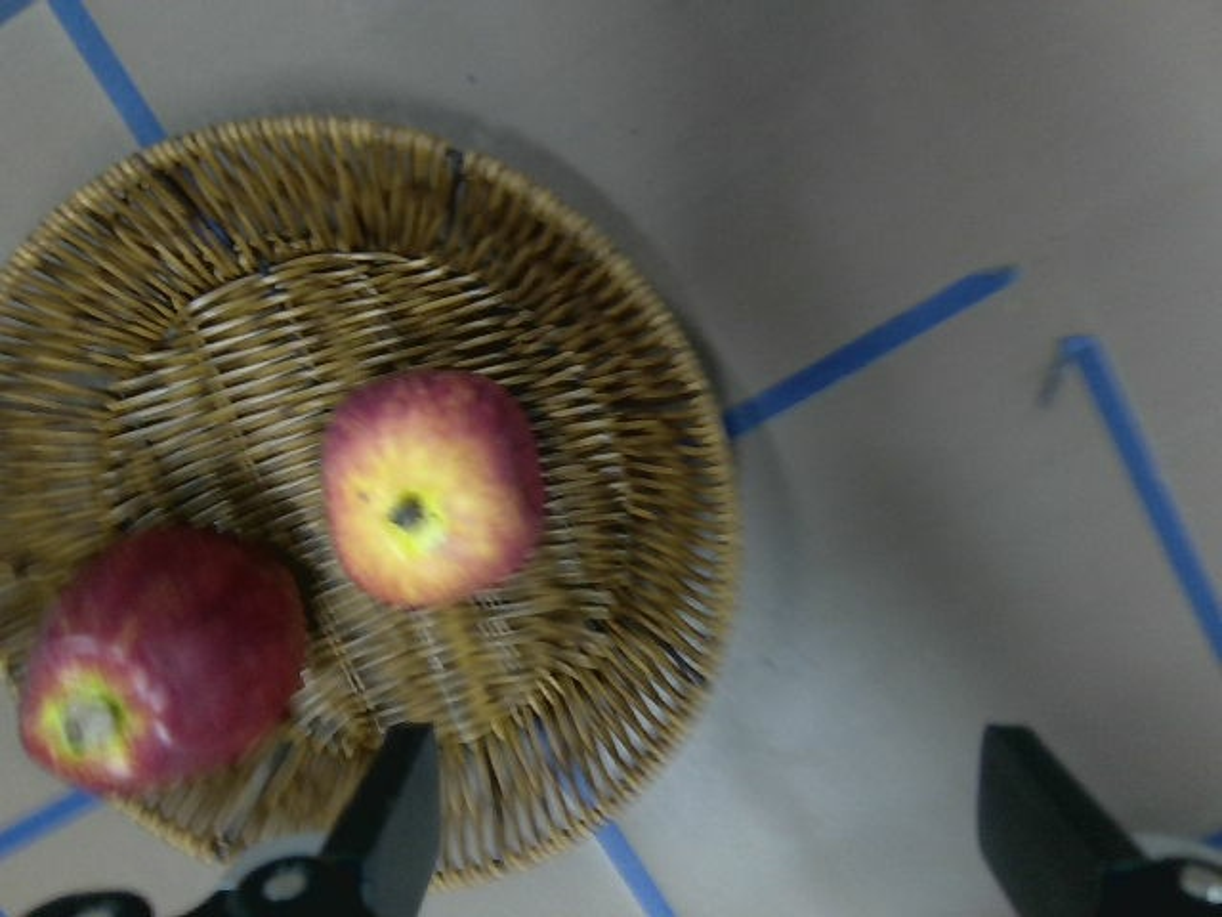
Input: Let me know whether the apple near column 430, row 453 exceeds 100 mm in width. (yes/no)
Output: No
